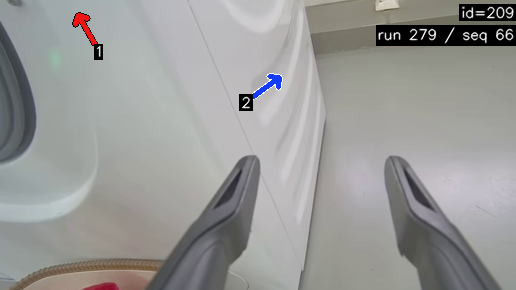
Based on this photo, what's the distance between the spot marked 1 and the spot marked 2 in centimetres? 27.2 cm.
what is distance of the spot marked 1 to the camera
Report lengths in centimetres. 21.5 cm.
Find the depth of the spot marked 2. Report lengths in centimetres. 44.7 cm.
